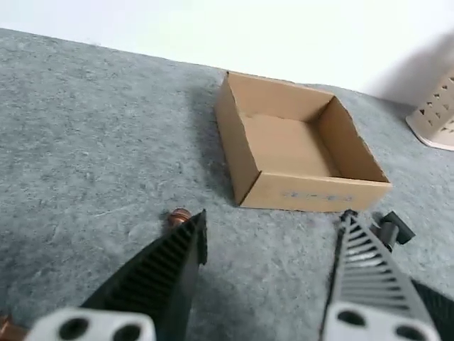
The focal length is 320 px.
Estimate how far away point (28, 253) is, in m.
0.218
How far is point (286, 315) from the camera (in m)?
0.251
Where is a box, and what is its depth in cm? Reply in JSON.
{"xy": [320, 192], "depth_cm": 29.9}
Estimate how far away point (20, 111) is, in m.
0.293
